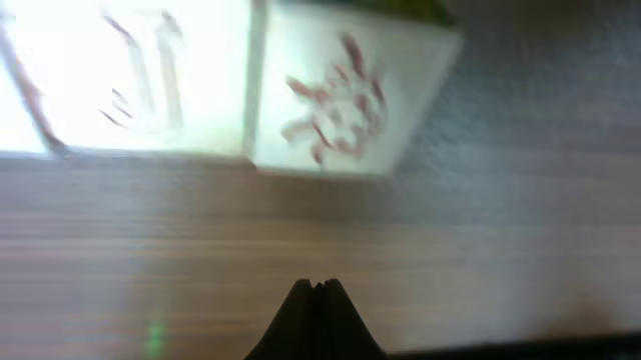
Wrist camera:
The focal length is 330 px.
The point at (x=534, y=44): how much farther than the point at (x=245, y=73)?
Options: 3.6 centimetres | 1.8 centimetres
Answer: 3.6 centimetres
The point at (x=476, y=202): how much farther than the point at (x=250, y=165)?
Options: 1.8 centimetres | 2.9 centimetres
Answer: 2.9 centimetres
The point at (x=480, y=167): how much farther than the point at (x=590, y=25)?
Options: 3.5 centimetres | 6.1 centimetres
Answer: 3.5 centimetres
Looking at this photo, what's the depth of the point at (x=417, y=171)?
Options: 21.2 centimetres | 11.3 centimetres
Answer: 11.3 centimetres
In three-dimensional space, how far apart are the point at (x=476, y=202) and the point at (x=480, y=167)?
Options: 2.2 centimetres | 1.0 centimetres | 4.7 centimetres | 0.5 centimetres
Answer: 2.2 centimetres
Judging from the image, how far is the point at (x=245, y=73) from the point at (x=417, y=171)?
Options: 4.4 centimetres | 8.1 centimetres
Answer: 8.1 centimetres
